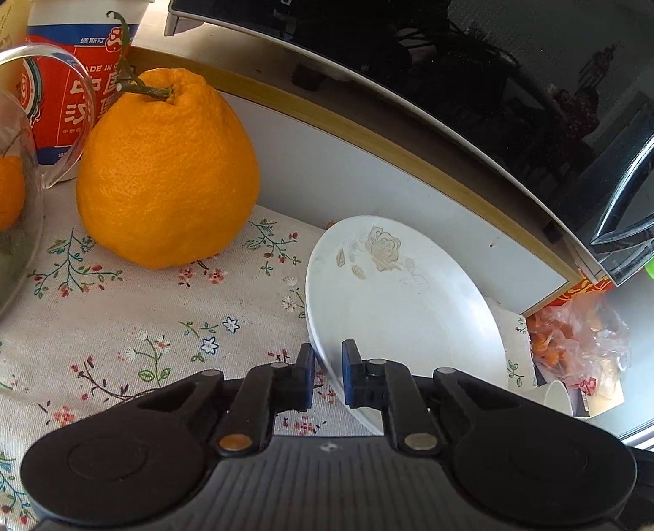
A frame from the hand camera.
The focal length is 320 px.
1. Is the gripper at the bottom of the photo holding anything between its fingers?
No, there is nothing held between its fingers.
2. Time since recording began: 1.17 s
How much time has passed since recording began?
1.17 s
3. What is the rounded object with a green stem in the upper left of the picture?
It is an orange citrus fruit.
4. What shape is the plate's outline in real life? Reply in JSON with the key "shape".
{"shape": "round"}
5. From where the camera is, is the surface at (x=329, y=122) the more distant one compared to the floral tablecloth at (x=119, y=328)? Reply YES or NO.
YES
